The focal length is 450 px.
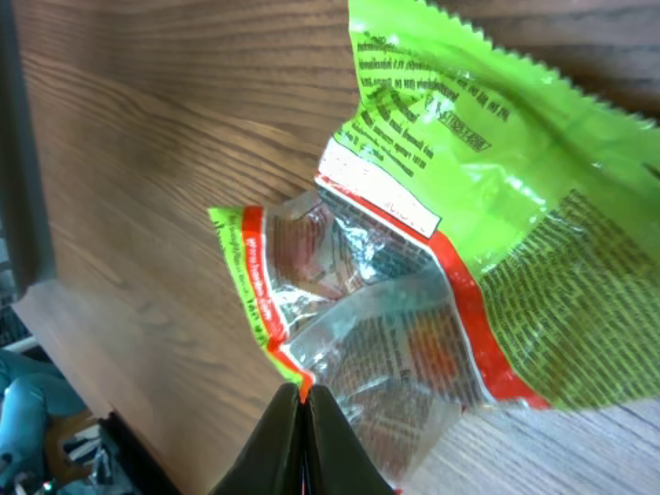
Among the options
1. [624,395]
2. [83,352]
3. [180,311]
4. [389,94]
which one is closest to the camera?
[624,395]

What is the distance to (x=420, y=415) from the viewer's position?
141 millimetres

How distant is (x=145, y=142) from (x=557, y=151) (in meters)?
0.248

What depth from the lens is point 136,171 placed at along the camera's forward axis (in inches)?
11.77

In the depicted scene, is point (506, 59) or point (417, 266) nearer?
point (506, 59)

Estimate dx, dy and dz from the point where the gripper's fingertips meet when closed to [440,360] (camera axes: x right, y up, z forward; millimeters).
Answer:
(39, 1, 39)

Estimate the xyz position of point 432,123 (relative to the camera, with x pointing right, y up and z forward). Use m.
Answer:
(0.026, 0.032, 0.115)

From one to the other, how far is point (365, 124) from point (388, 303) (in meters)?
0.056

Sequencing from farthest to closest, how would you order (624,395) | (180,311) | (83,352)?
(83,352) > (180,311) > (624,395)

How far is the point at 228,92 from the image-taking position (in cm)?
21.7

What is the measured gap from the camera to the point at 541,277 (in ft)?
0.358

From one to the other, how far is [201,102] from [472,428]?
202 millimetres

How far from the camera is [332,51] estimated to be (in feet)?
0.570

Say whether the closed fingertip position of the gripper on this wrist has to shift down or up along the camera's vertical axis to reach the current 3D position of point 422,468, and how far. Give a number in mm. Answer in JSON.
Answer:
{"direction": "down", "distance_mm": 66}

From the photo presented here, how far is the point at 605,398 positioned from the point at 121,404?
473mm

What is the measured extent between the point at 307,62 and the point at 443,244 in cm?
10.5

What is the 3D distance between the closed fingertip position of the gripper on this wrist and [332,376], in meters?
0.047

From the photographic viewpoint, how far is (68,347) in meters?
0.532

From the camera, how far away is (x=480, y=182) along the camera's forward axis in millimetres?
112

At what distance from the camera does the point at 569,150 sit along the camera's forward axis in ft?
0.354

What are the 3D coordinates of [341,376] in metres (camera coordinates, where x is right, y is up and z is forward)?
(0.003, -0.040, 0.140)

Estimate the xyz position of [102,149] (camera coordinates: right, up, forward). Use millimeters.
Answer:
(-170, 74, 322)

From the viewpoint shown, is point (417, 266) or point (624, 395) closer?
point (624, 395)

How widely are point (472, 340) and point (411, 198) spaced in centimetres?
4.2

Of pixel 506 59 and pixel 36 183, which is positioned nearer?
pixel 506 59

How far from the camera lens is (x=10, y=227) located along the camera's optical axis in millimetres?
418

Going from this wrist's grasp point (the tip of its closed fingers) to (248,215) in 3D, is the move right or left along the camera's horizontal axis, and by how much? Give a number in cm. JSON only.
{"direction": "left", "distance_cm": 2.6}
